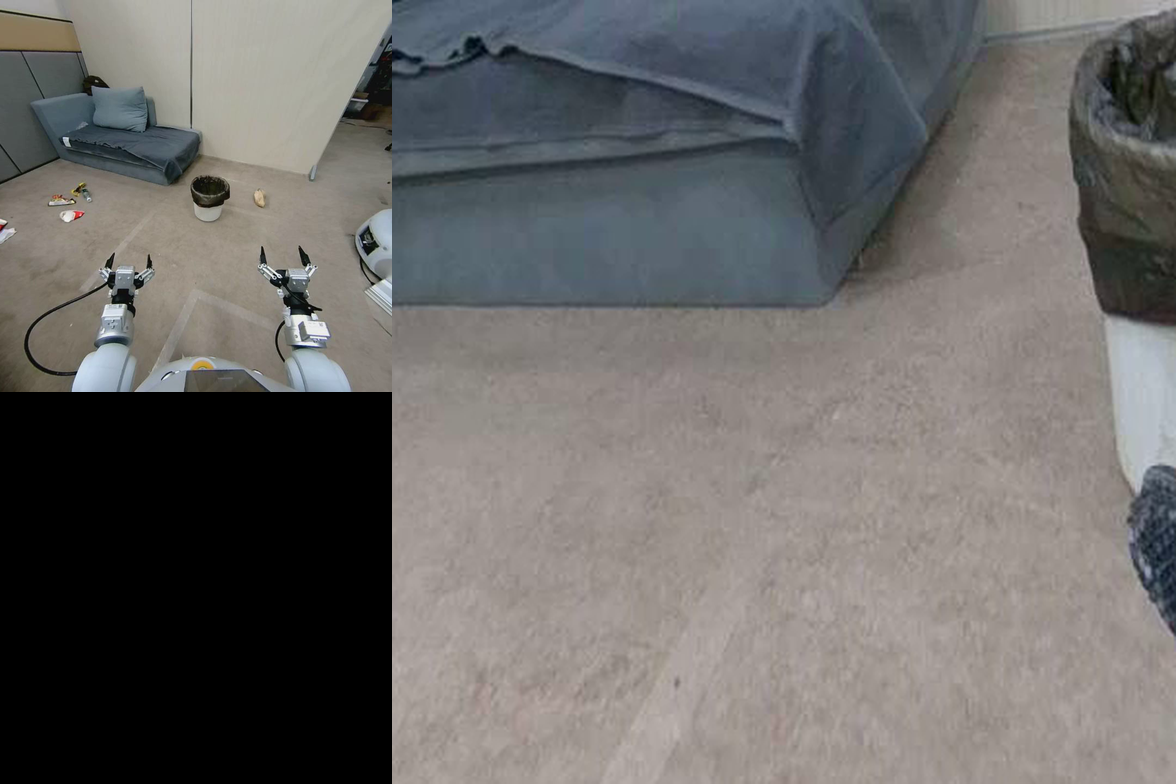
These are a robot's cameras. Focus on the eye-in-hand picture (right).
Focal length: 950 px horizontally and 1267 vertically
Which one is closer up, point x=493, y=367 or point x=1047, y=319?
[A] point x=493, y=367 [B] point x=1047, y=319
[B]

Quick one: depth of point x=886, y=17?
[A] 70.3 cm [B] 111.0 cm
[B]

Give the depth of point x=791, y=315 relative to the camera.
[A] 60.5 cm [B] 114.0 cm [C] 32.1 cm [D] 214.9 cm
[B]

